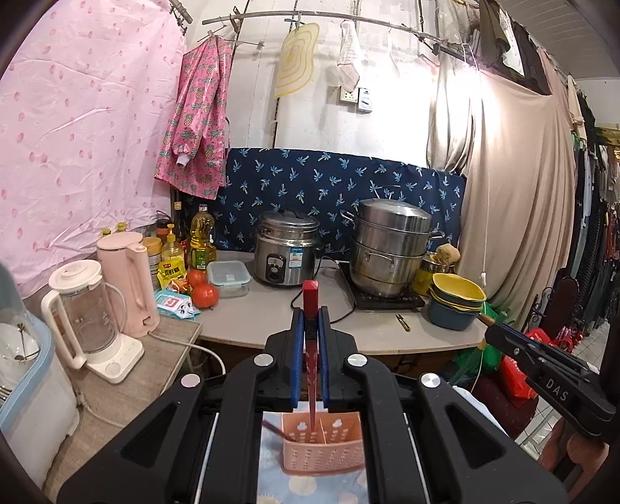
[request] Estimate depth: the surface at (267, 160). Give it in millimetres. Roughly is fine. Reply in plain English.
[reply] 1003 mm, roughly.
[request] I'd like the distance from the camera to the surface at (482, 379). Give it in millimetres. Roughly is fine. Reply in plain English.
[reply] I'd estimate 773 mm.
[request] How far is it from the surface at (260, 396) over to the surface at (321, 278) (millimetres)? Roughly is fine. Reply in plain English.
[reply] About 976 mm.
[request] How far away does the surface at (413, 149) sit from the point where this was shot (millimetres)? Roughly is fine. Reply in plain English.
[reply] Maybe 1111 mm.
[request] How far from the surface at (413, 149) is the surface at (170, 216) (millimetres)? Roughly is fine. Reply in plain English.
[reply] I'd say 1241 mm.
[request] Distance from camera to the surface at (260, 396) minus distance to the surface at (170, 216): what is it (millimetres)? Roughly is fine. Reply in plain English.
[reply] My estimate is -835 mm.
